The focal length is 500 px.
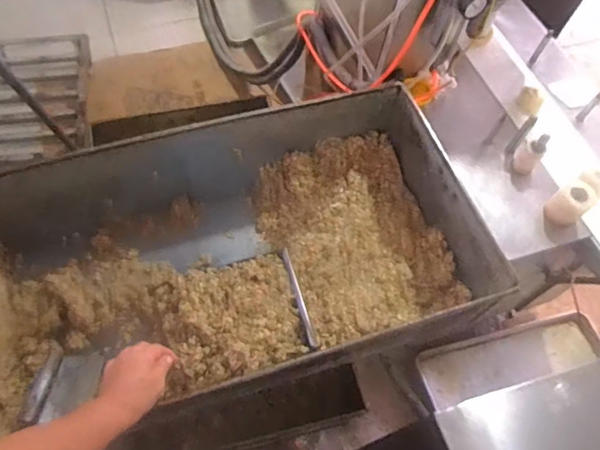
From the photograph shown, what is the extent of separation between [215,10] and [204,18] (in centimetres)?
11.4

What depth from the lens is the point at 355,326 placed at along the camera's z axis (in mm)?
883

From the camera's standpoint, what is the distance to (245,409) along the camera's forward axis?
969 millimetres

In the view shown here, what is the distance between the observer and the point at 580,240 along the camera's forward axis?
1.123 meters

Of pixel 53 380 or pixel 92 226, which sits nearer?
pixel 53 380

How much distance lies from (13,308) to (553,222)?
1109 millimetres

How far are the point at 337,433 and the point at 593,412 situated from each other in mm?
964

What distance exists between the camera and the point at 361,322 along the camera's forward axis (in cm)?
88.4

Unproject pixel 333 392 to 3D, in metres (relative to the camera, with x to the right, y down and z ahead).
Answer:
(0.065, 0.339, 1.002)

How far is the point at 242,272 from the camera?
2.888ft

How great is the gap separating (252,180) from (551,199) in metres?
0.644

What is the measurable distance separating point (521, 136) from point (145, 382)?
3.199 ft

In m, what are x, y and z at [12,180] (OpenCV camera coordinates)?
(-0.515, -0.079, 0.861)

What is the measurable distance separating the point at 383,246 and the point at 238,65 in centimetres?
161.9

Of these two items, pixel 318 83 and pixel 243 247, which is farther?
pixel 318 83

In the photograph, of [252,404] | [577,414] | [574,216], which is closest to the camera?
[577,414]

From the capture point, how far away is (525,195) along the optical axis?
1.164m

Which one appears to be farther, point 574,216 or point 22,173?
point 574,216

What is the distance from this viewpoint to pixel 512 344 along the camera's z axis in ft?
5.756

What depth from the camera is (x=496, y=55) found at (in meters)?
1.358

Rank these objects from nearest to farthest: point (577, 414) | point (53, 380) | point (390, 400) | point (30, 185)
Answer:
1. point (577, 414)
2. point (53, 380)
3. point (30, 185)
4. point (390, 400)

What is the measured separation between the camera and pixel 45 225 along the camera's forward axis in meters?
0.957

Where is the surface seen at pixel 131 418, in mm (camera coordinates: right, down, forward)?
(-199, 227, 565)
